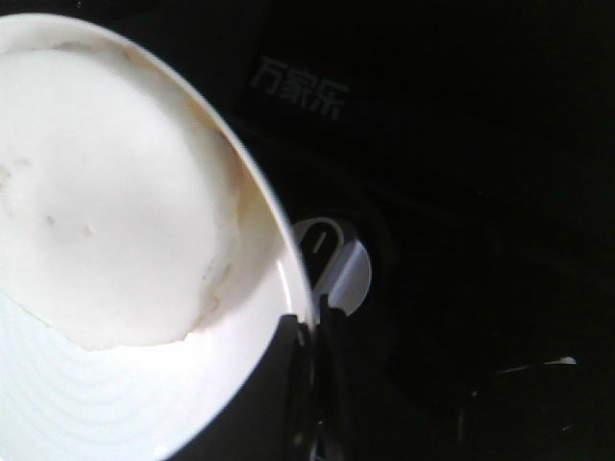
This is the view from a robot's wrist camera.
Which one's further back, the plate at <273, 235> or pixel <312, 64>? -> Pixel <312, 64>
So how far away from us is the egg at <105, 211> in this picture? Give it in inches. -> 5.2 in
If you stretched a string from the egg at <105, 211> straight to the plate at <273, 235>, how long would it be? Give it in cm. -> 4.7 cm
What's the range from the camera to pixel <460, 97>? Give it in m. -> 0.189 m
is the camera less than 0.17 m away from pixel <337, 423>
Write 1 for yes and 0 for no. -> 1
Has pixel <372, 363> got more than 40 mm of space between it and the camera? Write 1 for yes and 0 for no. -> 1
